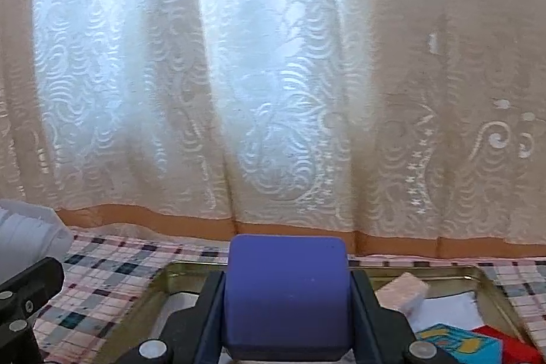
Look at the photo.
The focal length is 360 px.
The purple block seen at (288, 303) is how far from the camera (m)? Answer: ~0.104 meters
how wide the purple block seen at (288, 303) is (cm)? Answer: ~3.8 centimeters
